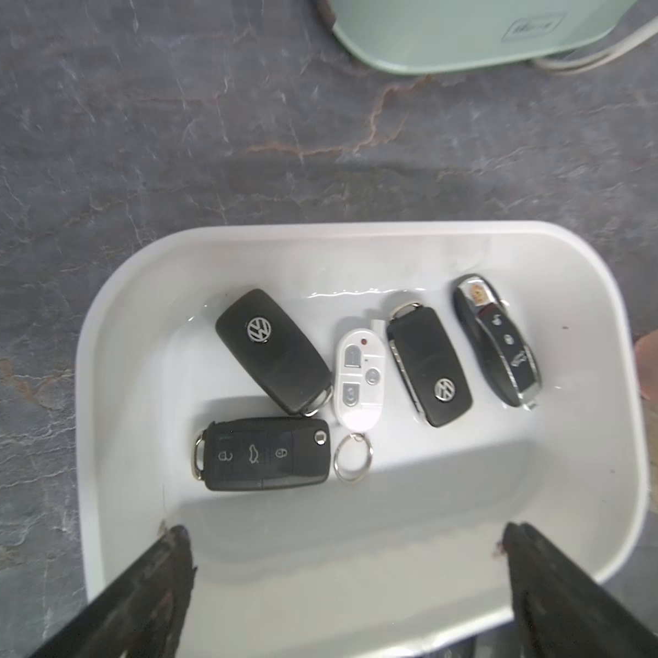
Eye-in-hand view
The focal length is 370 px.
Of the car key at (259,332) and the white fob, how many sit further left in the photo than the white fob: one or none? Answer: One.
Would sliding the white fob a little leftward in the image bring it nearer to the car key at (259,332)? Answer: Yes.
